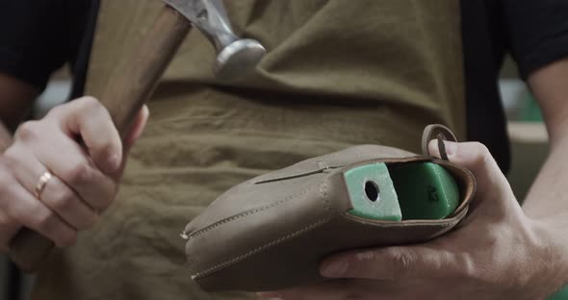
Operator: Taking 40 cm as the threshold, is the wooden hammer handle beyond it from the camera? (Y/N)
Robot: Y.
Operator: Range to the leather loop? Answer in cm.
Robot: 56.3 cm.
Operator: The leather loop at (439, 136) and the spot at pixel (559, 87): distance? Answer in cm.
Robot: 25.3 cm.
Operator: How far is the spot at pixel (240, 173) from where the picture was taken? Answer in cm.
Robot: 75.0 cm.
